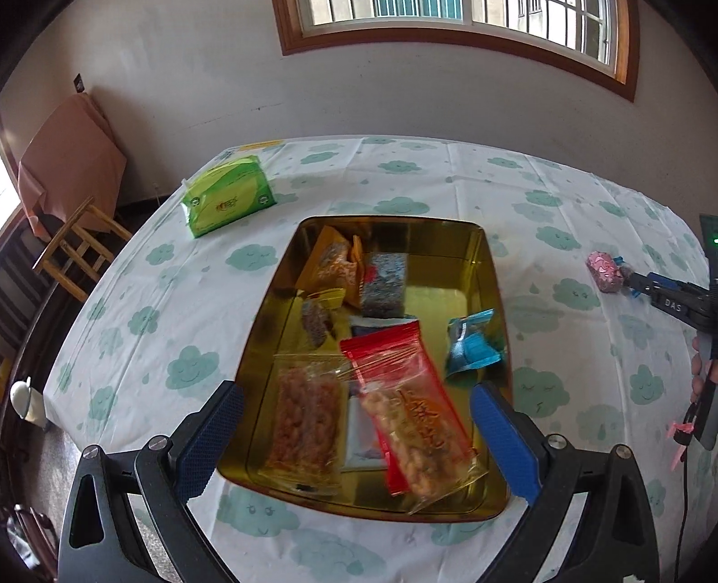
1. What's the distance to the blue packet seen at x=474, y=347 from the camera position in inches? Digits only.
7
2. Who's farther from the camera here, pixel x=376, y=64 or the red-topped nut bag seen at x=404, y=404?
pixel x=376, y=64
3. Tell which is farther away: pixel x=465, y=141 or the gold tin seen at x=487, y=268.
pixel x=465, y=141
